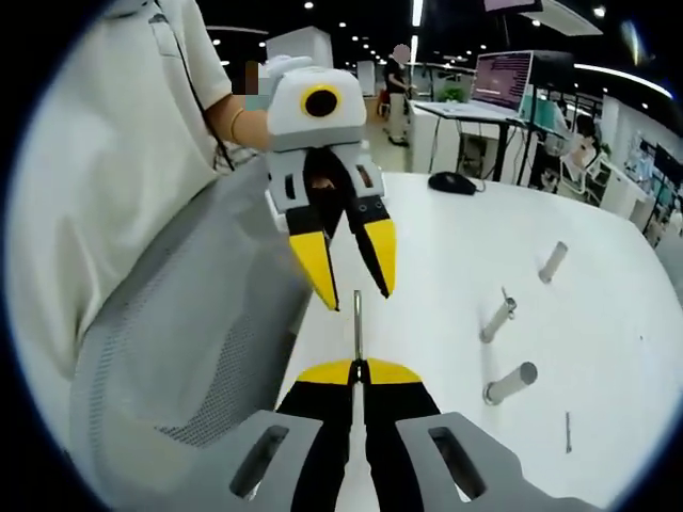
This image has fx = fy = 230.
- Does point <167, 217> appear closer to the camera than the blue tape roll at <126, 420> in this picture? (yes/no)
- no blue tape roll in view
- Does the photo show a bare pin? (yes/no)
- yes
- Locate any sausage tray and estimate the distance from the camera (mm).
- sausage tray not found
